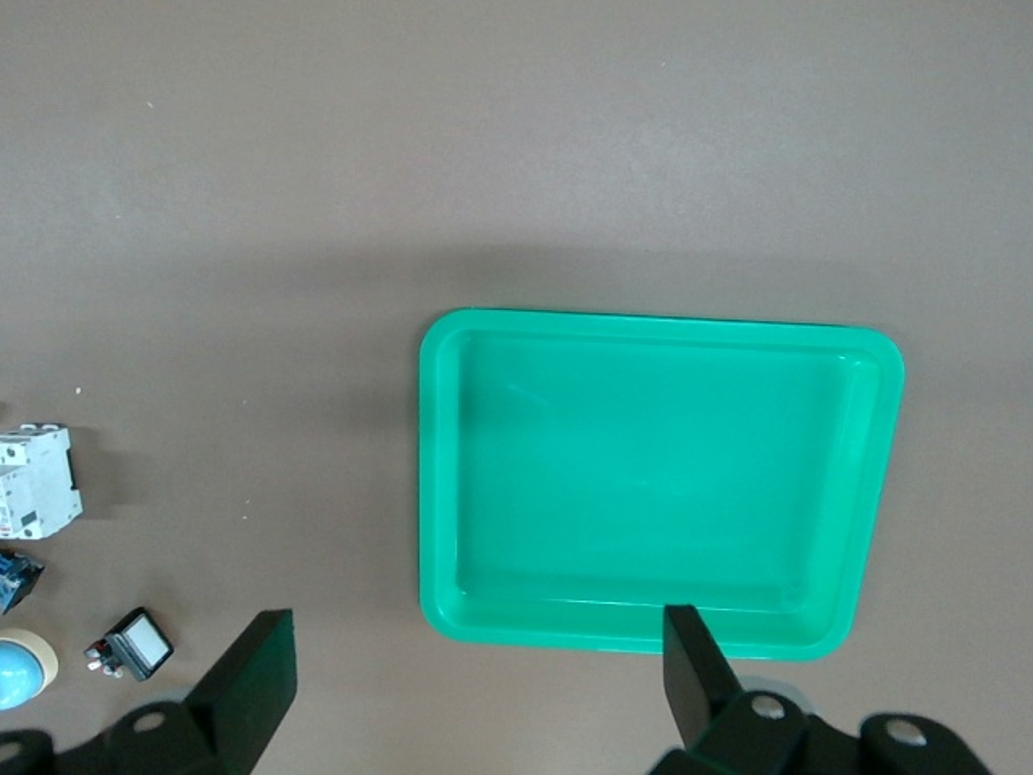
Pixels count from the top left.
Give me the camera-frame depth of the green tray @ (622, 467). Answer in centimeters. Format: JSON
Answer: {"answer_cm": 47.7}
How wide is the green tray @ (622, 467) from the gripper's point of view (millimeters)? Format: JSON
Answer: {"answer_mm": 334}
